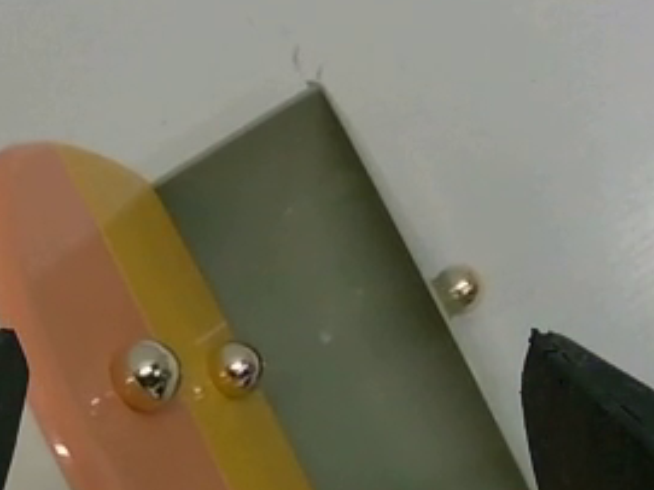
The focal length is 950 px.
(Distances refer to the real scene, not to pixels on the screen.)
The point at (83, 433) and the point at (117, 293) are 0.075 m apart.
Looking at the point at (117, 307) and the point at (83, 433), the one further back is the point at (117, 307).
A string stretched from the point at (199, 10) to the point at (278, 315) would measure 0.217 m.
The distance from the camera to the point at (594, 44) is 0.488 m.
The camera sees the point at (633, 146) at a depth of 0.477 m.
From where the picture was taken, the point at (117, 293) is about 0.333 m away.
